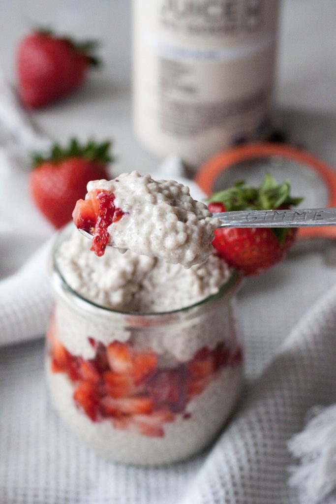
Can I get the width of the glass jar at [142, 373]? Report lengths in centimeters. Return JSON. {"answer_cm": 7.3}
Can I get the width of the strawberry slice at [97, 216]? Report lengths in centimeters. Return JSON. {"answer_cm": 1.6}
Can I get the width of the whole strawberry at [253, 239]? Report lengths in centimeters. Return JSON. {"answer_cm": 3.7}
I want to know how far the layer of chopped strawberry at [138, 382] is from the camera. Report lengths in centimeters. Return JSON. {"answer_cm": 36.4}
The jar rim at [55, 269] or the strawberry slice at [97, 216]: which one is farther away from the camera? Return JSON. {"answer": "jar rim"}
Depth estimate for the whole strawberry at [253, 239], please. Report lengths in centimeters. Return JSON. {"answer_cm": 35.1}
